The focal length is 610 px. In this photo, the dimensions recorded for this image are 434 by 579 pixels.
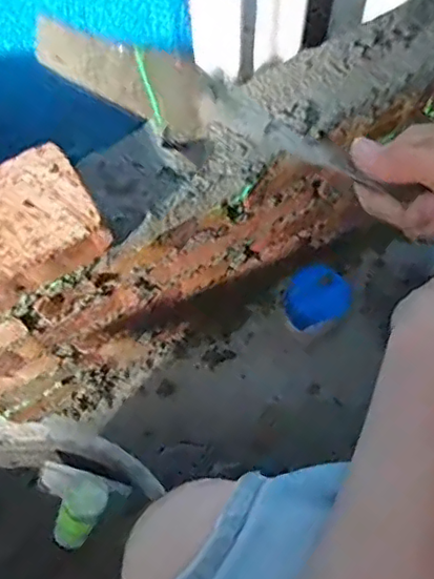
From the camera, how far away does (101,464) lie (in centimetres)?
57.5

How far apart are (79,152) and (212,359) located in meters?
0.32

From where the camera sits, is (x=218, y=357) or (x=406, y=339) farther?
(x=218, y=357)

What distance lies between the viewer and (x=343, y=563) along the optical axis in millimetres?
264

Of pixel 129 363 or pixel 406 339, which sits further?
pixel 129 363

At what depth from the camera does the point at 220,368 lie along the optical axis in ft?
2.72

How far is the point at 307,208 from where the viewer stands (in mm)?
710

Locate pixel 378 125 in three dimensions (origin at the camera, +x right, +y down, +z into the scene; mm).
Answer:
(164, -163, 637)

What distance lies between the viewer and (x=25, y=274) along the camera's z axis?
50.9 centimetres

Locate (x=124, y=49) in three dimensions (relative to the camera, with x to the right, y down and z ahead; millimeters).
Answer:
(-56, -141, 381)

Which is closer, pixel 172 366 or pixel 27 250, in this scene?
pixel 27 250

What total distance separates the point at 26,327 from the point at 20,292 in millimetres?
69

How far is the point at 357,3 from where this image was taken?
0.81m

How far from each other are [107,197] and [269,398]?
392 mm

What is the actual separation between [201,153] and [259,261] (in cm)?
20.4

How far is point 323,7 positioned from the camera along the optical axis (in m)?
0.81

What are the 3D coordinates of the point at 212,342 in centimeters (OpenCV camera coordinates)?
(-0.6, 7.6, 83.2)

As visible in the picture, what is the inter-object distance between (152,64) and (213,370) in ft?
1.68

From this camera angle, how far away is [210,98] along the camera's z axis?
39.3cm

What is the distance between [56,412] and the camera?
2.626ft

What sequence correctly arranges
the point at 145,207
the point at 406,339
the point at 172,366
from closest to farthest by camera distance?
the point at 406,339
the point at 145,207
the point at 172,366

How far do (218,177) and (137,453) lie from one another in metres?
0.41

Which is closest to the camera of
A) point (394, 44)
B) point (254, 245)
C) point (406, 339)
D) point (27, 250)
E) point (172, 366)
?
point (406, 339)
